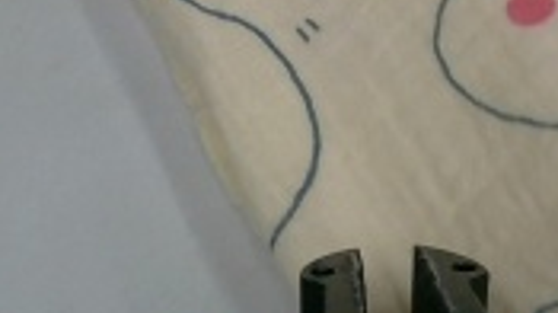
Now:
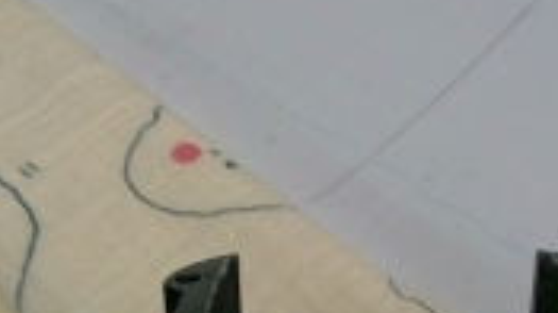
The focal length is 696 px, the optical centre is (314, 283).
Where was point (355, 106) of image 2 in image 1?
out of view
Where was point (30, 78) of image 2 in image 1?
out of view
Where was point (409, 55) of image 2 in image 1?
out of view
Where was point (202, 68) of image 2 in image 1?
out of view
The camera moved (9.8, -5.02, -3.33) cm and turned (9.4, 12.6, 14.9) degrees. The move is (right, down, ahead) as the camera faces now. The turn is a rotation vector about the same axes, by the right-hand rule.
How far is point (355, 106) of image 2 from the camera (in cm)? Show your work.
Match in image 1: out of view, so can't triangulate
Estimated depth ≈ 20.7 cm
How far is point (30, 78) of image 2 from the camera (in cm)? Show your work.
Match in image 1: out of view, so can't triangulate
Estimated depth ≈ 20.5 cm
